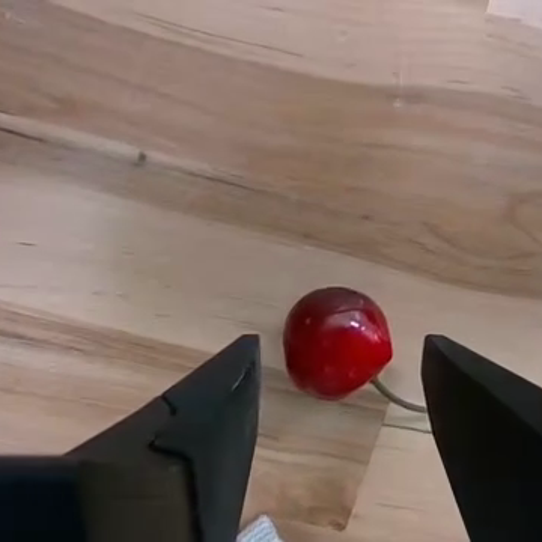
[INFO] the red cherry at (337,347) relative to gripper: 3 mm to the left, 4 mm up, 2 mm back.
